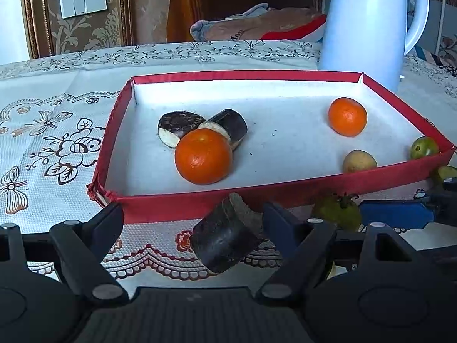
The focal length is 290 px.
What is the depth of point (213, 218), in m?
0.139
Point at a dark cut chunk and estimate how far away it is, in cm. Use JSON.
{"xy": [226, 238], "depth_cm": 13.2}
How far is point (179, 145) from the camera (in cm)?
21.7
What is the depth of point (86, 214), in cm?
19.2
